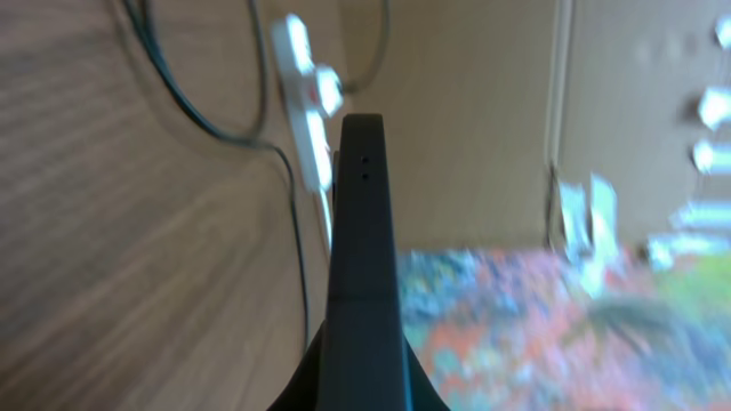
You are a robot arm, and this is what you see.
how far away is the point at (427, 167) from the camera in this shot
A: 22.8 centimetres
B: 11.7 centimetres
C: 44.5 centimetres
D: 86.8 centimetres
D: 86.8 centimetres
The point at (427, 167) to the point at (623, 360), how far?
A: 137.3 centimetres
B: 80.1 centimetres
B: 80.1 centimetres
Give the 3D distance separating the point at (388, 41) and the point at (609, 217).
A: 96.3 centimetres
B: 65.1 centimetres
B: 65.1 centimetres
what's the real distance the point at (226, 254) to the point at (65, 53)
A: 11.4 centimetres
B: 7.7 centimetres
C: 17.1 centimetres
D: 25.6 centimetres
C: 17.1 centimetres
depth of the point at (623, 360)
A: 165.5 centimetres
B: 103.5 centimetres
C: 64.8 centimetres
B: 103.5 centimetres
